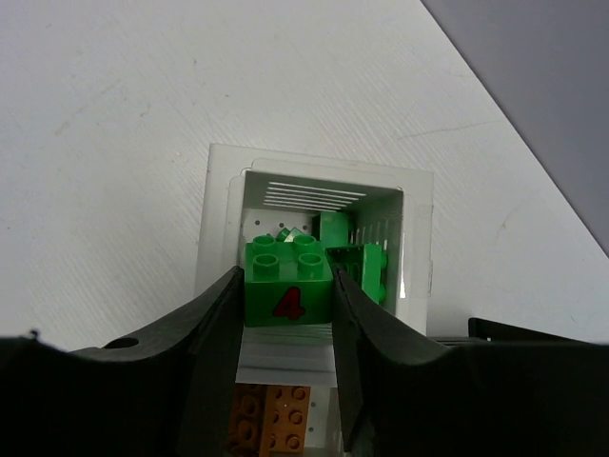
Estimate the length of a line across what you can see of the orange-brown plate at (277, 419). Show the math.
True size ≈ 3.0 cm
Opposite edges: (263, 419), (306, 424)
Size in pixels = √((306 − 263)² + (424 − 419)²) = 43 px
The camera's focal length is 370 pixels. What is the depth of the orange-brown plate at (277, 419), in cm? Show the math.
Depth = focal length × true size ÷ size in pixels = 370 × 3.0 ÷ 43 = 25.8 cm
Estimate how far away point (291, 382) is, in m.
0.160
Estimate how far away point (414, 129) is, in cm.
32.1
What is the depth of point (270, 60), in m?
0.308
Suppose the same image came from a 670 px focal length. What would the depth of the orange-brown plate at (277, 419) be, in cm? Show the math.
Depth = focal length × true size ÷ size in pixels = 670 × 3.0 ÷ 43 = 46.7 cm
